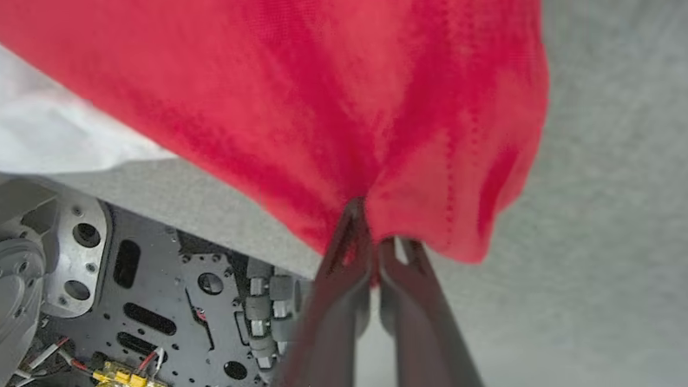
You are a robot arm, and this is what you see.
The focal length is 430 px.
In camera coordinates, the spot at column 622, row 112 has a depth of 10.8 centimeters.
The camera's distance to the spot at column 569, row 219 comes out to 13.0 centimeters.
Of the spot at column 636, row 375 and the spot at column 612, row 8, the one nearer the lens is the spot at column 612, row 8.
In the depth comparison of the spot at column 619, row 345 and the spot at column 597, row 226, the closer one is the spot at column 597, row 226.
